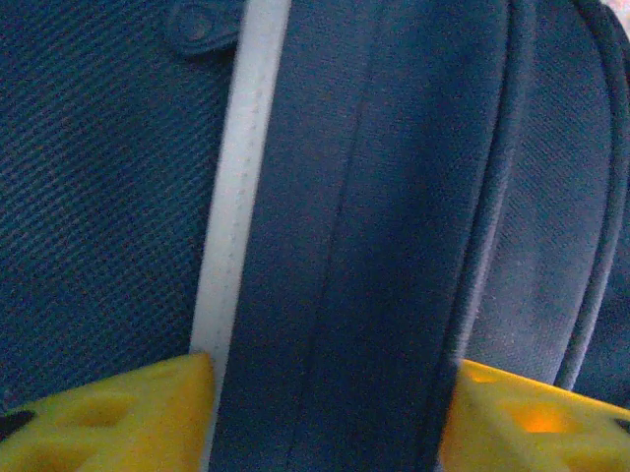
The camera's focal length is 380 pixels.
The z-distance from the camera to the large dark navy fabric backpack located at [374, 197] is 0.095 m.
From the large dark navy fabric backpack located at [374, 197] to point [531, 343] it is 0.061 m.
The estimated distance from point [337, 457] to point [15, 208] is 0.096 m.
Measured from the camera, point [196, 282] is 0.092 m away.
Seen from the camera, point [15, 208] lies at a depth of 0.082 m.
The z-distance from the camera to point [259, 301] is 0.093 m.
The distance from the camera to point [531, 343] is 0.106 m.
